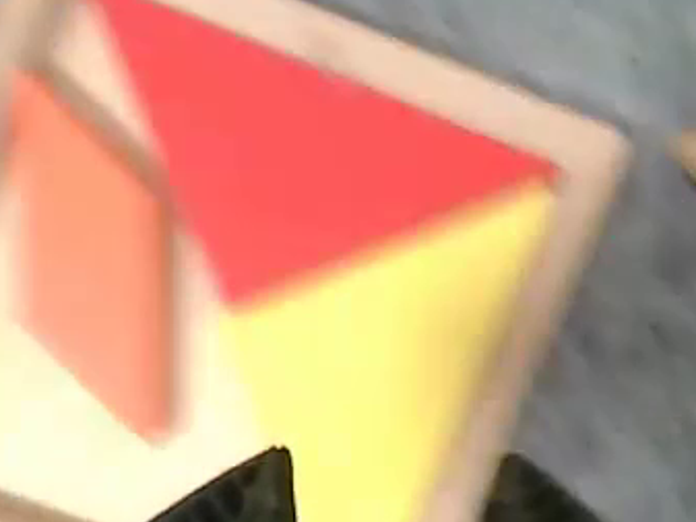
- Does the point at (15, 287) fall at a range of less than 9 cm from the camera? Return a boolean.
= False
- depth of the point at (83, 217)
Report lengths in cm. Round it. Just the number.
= 18
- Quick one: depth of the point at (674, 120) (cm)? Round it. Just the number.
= 19
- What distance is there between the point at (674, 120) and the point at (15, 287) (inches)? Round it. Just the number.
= 5
